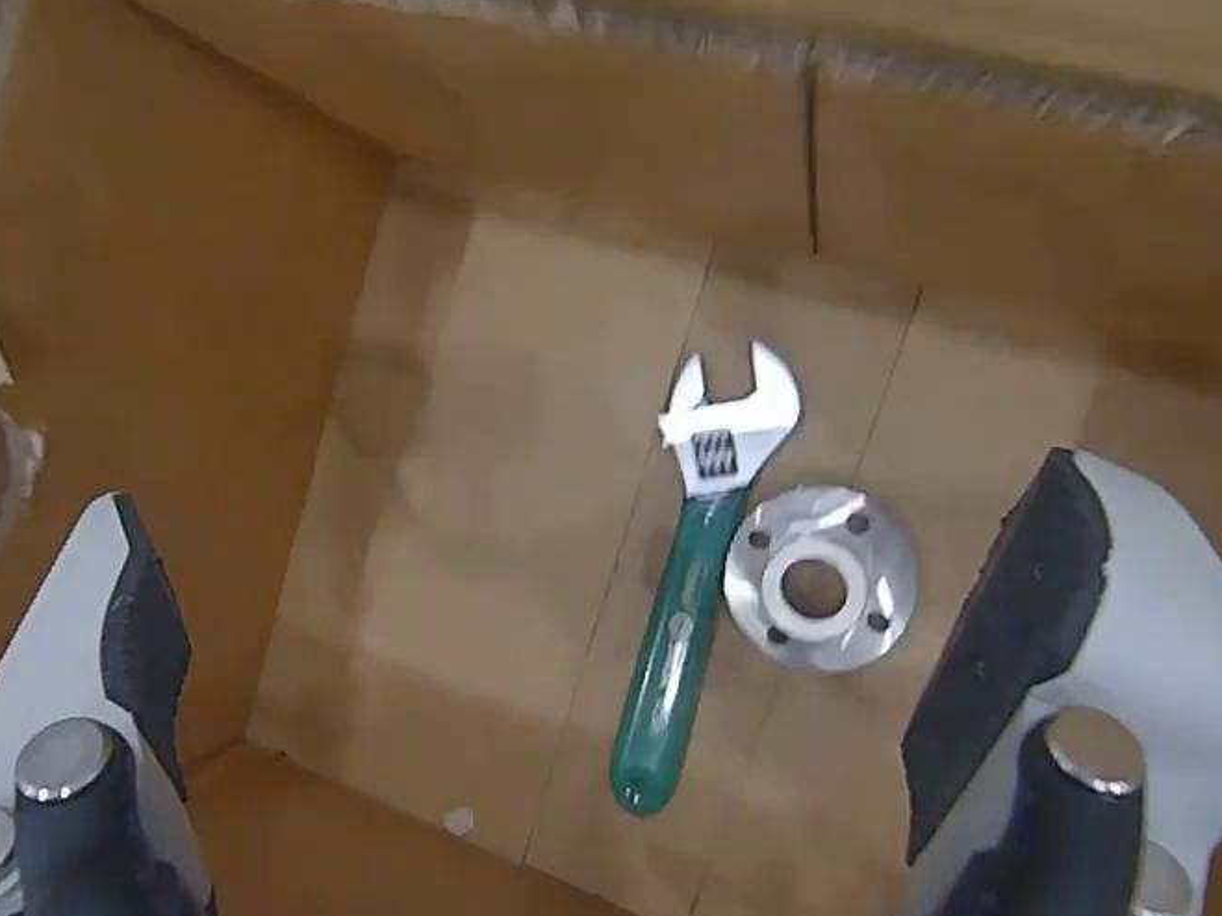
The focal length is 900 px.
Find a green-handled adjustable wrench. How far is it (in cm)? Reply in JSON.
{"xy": [716, 440], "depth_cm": 27.0}
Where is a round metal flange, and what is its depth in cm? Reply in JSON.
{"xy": [814, 577], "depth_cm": 26.4}
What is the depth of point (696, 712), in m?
0.285
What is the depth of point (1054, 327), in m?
0.248
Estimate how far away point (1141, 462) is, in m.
0.246
